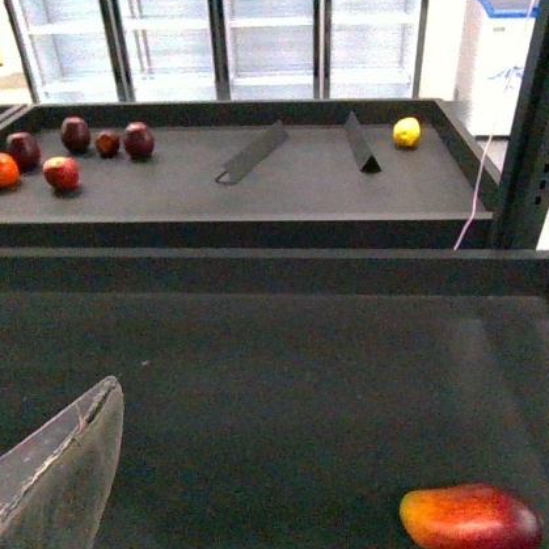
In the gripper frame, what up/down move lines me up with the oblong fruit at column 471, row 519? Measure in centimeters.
34 down
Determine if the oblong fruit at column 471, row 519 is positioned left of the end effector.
No.
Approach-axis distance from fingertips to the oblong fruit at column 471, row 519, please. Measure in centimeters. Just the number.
22
